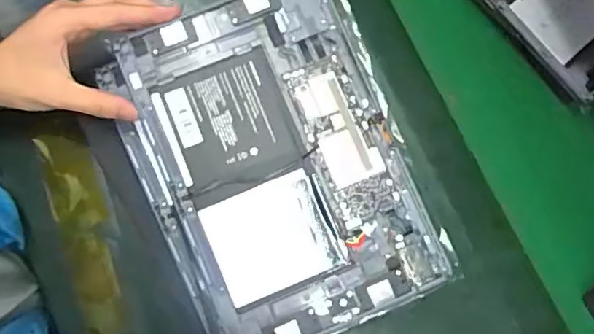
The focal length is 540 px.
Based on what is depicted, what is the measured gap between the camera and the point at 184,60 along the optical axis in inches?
15.80

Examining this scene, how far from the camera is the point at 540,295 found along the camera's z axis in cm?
48.6

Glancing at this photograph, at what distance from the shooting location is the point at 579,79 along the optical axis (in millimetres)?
493

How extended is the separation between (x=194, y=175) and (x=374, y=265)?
0.477 ft

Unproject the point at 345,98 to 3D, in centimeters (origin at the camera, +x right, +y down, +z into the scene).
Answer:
(3.7, -5.2, 40.1)

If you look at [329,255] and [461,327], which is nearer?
[329,255]

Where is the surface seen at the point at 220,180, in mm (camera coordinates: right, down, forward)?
(-56, 10, 390)

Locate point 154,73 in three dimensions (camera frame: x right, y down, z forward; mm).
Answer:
(-106, -70, 397)

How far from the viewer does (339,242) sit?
0.390 meters

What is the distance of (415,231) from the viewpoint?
392mm

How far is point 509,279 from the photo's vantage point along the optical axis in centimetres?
48.8

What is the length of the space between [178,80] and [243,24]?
66mm

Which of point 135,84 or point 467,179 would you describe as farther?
point 467,179

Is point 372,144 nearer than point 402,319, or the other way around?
point 372,144

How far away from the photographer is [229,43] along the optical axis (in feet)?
1.332

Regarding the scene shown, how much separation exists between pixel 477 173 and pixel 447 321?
137mm

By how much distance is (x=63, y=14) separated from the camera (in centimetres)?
37.5

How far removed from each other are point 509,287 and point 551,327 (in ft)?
0.163

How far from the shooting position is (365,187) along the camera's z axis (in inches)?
15.52

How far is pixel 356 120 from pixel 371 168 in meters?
0.037

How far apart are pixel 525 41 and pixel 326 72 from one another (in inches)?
8.53
